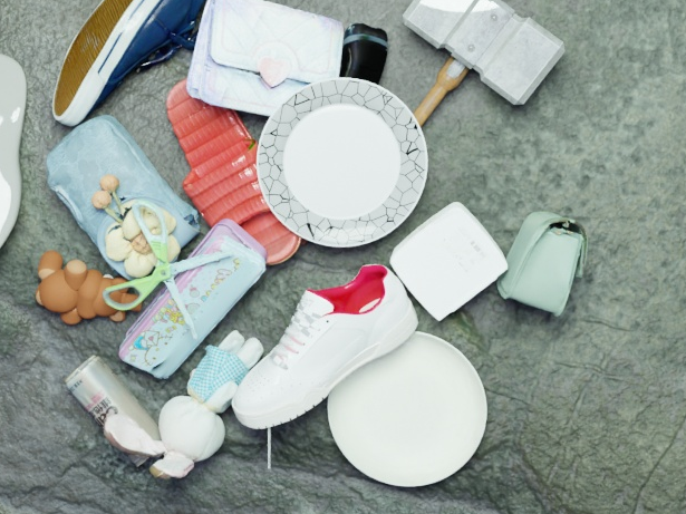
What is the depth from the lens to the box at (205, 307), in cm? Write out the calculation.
Opposite edges: (250, 235), (132, 366)
Real size across the view ≈ 20.5 cm
Apparent size = sqrt((250 - 132)^2 + (366 - 235)^2) = 176 px
Focal length ≈ 1020 px
Depth = focal length * real size / apparent size = 1020 * 20.5 / 176 = 118.8 cm
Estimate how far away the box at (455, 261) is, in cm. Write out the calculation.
Opposite edges: (408, 290), (487, 230)
Real size across the view ≈ 11.5 cm
Apparent size = sqrt((487 - 408)^2 + (290 - 230)^2) = 99 px
Depth = focal length * real size / apparent size = 1020 * 11.5 / 99 = 118.5 cm
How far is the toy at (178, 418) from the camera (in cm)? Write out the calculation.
Opposite edges: (115, 446), (263, 347)
Real size across the view ≈ 21.0 cm
Apparent size = sqrt((263 - 115)^2 + (446 - 347)^2) = 178 px
Depth = focal length * real size / apparent size = 1020 * 21.0 / 178 = 120.3 cm
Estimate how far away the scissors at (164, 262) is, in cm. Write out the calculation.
Opposite edges: (125, 216), (231, 255)
Real size across the view ≈ 12.4 cm
Apparent size = sqrt((231 - 125)^2 + (255 - 216)^2) = 113 px
Depth = focal length * real size / apparent size = 1020 * 12.4 / 113 = 111.9 cm
